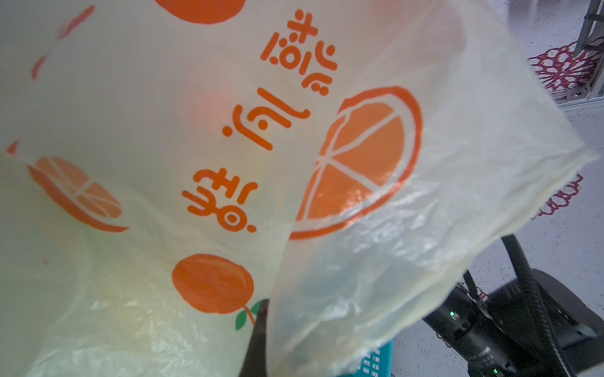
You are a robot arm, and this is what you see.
1. Estimate the distance between the camera and point (x=317, y=58). (Unit: cm) Answer in JSON.
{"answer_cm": 11.5}
2. What distance is point (x=234, y=35) from the camera at? (Unit: cm) Answer in JSON.
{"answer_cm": 11.5}
3. Find the depth of point (x=290, y=117). (Unit: cm) Answer in JSON.
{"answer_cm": 12.2}
4. What's the straight distance from point (x=317, y=58) over to point (x=290, y=117)? (Unit: cm) Answer in JSON.
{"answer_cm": 3.0}
5. does point (x=94, y=13) exceed 20 centimeters in distance from the camera
Answer in JSON.
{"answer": false}
6. Compute the depth of point (x=55, y=41) in camera coordinates. (Unit: cm) Answer in JSON.
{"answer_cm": 9.0}
7. Range to point (x=176, y=348)? (Unit: cm) Answer in JSON.
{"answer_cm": 11.6}
8. Quick one: depth of point (x=236, y=24)? (Unit: cm) Answer in JSON.
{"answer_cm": 11.4}
